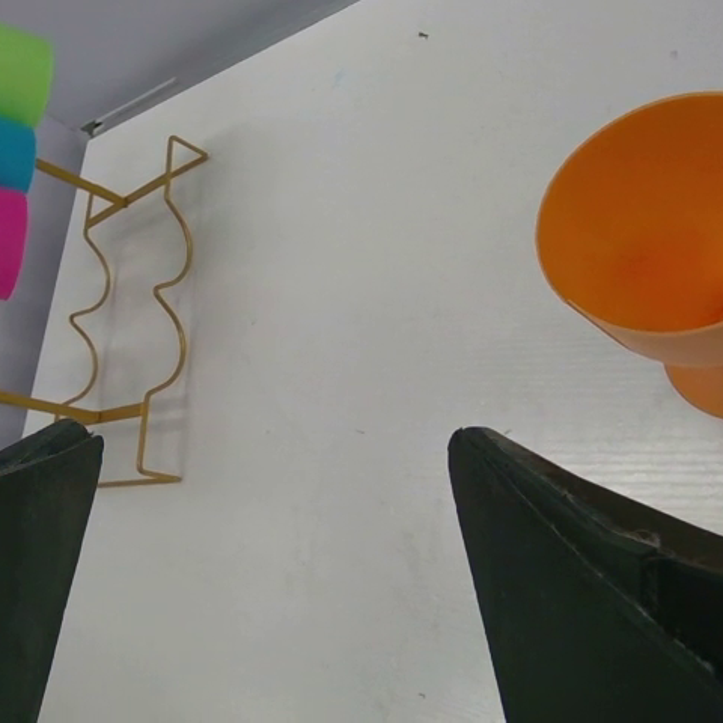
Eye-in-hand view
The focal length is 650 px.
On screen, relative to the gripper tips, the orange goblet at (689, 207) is higher.
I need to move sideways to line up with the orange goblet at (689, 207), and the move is 0.161 metres to the right.
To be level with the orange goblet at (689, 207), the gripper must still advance 0.126 metres.
